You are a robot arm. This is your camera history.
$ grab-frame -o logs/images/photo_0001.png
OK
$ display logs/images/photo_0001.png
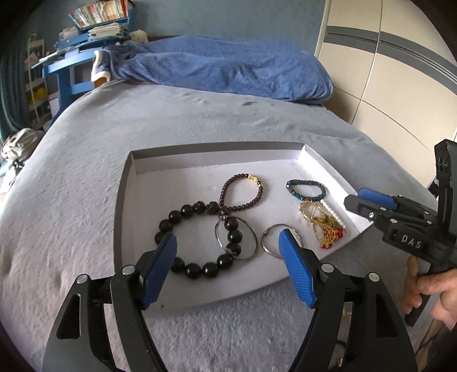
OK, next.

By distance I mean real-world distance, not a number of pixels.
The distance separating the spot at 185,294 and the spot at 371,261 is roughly 23.0 cm.
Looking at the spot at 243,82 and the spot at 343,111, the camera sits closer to the spot at 243,82.
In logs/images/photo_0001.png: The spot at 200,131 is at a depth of 35.2 cm.
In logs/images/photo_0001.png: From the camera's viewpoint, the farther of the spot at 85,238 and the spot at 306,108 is the spot at 306,108.
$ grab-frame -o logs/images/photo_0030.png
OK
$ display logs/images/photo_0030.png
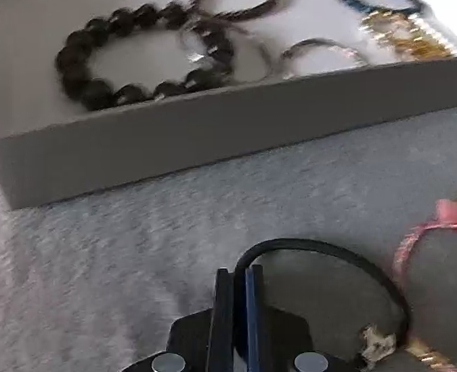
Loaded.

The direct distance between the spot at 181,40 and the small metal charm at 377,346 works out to 16.4 cm.
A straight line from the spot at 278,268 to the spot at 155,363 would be 6.0 cm long.
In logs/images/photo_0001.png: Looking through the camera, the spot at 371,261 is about 16.2 cm away.
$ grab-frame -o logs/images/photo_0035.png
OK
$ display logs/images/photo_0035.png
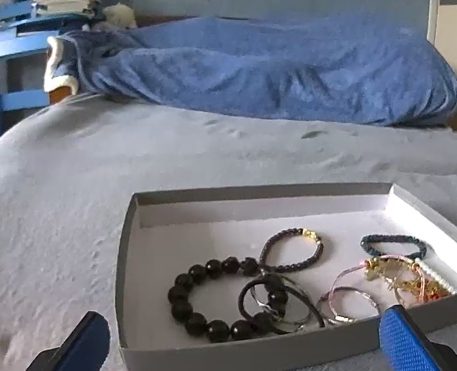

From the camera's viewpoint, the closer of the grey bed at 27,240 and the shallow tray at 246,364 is the shallow tray.
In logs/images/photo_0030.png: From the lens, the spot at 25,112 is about 16.0 cm away.
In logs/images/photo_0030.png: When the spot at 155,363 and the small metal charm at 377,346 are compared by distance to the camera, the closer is the spot at 155,363.
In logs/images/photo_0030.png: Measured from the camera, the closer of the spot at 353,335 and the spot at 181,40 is the spot at 353,335.
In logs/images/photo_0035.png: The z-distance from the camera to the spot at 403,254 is 28.5 cm.
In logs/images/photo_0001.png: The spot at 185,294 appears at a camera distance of 12.3 cm.
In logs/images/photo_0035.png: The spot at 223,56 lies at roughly 104.0 cm from the camera.
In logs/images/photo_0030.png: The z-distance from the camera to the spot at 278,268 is 13.0 cm.
